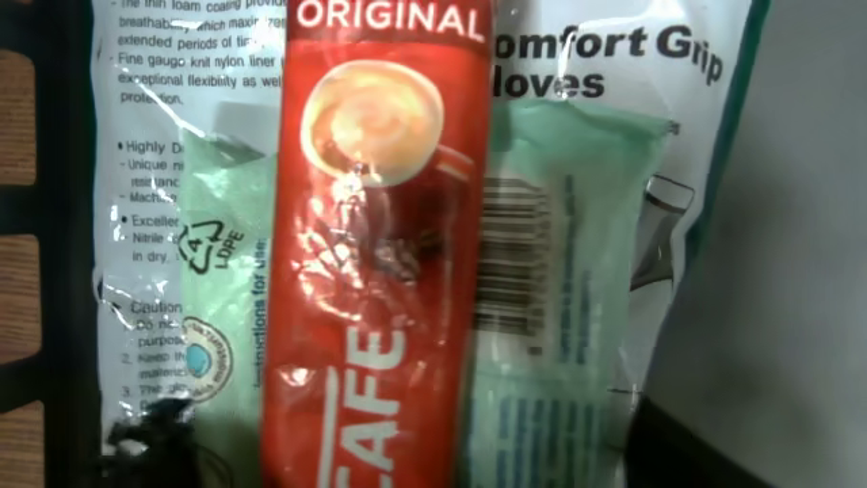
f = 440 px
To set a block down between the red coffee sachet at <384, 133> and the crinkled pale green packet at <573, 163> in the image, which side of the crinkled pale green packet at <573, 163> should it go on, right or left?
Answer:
left
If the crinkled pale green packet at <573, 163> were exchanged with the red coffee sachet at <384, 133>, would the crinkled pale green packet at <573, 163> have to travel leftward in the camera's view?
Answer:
yes
